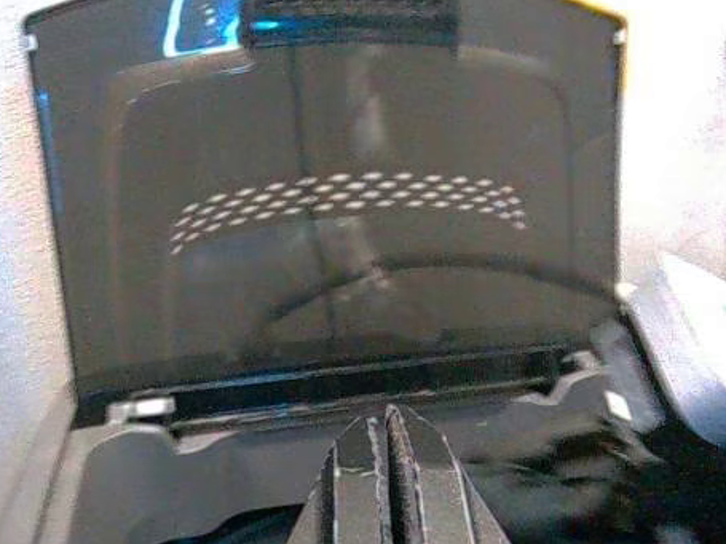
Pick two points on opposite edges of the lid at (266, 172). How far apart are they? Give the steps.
Real size ≈ 42.6 cm
Endpoints: (50, 196), (615, 135)
Size in the image = sqrt((615 - 50)^2 + (196 - 135)^2) = 568 px
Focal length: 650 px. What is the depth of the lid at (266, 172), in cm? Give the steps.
Depth = focal length * real size / size in the image = 650 * 42.6 / 568 = 48.8 cm
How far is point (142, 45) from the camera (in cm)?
41.6
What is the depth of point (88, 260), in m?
0.440
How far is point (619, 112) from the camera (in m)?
0.509
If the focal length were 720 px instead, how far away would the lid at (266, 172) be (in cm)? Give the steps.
Depth = focal length * real size / size in the image = 720 * 42.6 / 568 = 54.0 cm
